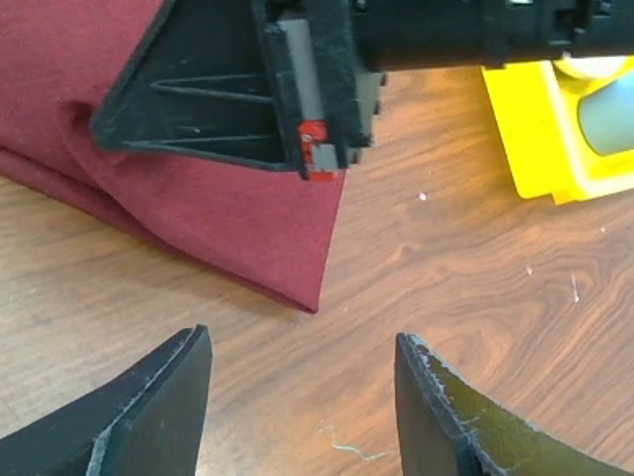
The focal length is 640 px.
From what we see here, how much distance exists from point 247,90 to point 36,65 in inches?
6.08

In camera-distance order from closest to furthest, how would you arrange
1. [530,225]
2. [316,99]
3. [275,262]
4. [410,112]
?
[316,99]
[275,262]
[410,112]
[530,225]

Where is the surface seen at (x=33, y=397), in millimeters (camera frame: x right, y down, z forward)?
(-120, 67, 270)

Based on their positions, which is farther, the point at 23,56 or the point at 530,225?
the point at 530,225

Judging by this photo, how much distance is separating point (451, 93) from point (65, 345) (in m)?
0.333

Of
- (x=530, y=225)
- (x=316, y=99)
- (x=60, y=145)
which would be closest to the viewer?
(x=316, y=99)

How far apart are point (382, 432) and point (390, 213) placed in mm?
139

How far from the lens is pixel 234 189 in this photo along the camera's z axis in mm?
343

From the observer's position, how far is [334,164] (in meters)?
0.185

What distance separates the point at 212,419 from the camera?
314mm

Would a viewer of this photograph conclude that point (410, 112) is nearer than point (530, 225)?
Yes

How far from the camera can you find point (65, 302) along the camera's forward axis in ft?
0.937

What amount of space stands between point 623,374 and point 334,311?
1.047 ft

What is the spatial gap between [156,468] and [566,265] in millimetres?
484

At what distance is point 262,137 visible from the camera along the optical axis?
20.7cm

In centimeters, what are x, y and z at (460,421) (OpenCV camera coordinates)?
(2.1, 2.7, 9.1)

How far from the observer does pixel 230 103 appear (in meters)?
0.204

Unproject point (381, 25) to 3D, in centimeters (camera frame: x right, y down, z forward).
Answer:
(1.7, -5.5, 16.4)

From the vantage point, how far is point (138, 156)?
30.4 centimetres

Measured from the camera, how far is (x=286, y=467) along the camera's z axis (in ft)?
1.090

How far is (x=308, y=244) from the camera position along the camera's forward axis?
367 millimetres

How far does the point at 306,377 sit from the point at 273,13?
0.230 metres

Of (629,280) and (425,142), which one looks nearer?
(425,142)
